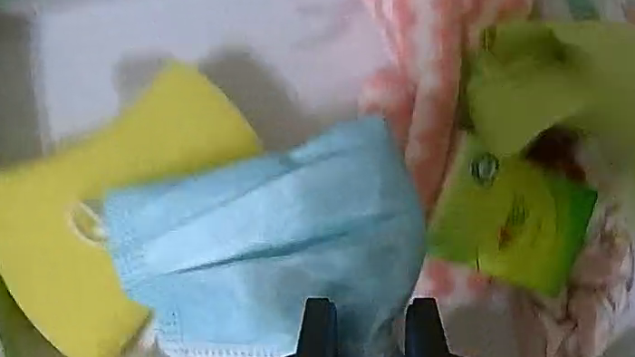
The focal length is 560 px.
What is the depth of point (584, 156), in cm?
22.7
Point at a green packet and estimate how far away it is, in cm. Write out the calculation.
Position in the image: (509, 219)
Opposite edges: (489, 275), (532, 163)
Size in the image = sqrt((532 - 489)^2 + (275 - 163)^2) = 120 px
Real size ≈ 4.6 cm
Depth = focal length * real size / size in the image = 560 * 4.6 / 120 = 21.5 cm
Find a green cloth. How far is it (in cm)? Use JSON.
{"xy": [604, 80], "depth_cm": 20.2}
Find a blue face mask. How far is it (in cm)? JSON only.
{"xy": [227, 252], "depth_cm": 13.0}
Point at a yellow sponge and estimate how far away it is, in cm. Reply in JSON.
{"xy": [182, 129], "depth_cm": 18.1}
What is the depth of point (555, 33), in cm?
20.7
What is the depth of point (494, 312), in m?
0.241
